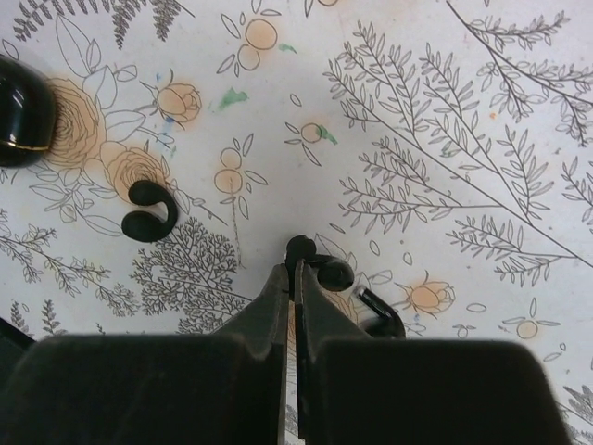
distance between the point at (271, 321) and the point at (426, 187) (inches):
3.8
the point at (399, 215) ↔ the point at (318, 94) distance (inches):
2.4
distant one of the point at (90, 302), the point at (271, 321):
point at (90, 302)
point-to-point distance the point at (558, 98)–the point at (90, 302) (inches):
9.1
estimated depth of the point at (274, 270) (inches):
5.4
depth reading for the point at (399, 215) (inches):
6.2
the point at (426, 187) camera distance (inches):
6.0
